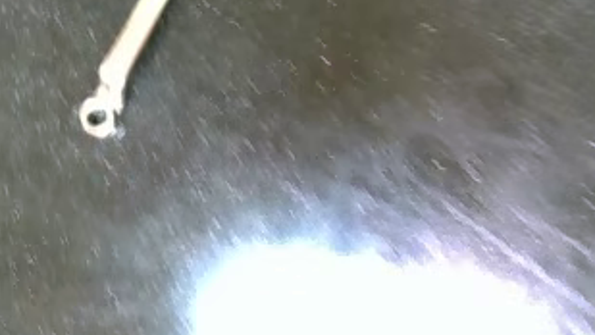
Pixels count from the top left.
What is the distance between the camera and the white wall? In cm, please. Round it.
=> white wall not visible
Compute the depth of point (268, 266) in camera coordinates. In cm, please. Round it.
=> 30 cm
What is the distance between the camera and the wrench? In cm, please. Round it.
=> 31 cm
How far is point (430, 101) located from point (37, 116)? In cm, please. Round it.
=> 19 cm
